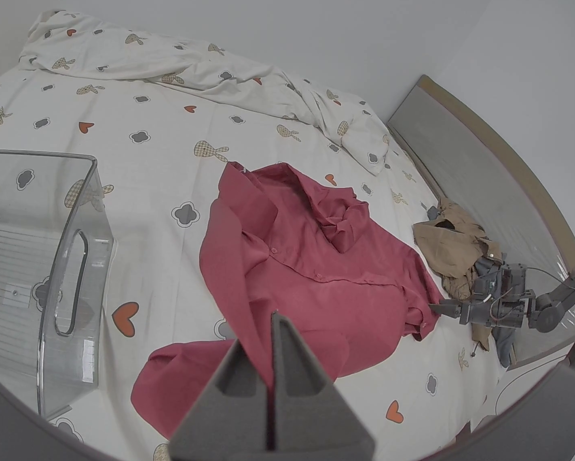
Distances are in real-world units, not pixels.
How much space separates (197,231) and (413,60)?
142.9cm

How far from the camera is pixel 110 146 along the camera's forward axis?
313 millimetres

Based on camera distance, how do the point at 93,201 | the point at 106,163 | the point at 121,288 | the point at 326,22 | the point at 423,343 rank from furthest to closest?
the point at 326,22 > the point at 423,343 > the point at 106,163 > the point at 121,288 > the point at 93,201

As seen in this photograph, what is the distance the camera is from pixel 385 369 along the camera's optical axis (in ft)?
1.080

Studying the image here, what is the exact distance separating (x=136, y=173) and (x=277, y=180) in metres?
0.275

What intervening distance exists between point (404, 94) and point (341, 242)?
4.157ft

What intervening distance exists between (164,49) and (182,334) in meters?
0.844

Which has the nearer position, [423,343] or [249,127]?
[423,343]

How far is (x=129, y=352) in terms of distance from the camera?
19.2 centimetres

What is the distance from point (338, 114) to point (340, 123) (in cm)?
4.2

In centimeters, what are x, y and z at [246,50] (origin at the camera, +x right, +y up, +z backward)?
(-17.4, 81.2, -73.8)

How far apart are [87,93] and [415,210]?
110.5cm

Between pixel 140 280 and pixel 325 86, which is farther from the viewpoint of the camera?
pixel 325 86

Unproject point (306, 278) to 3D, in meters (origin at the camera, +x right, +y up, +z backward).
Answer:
(0.030, -0.075, -0.326)

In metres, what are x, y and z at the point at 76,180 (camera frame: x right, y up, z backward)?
(-0.199, 0.042, -0.137)

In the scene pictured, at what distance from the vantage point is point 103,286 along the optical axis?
0.685 feet

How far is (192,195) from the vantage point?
1.145 ft

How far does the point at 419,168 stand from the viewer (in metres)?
1.027

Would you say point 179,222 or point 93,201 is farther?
point 179,222

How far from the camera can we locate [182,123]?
0.438m

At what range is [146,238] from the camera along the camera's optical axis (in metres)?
0.272

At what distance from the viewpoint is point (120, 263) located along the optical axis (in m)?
0.237

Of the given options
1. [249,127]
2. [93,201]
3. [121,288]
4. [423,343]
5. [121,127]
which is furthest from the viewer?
[249,127]
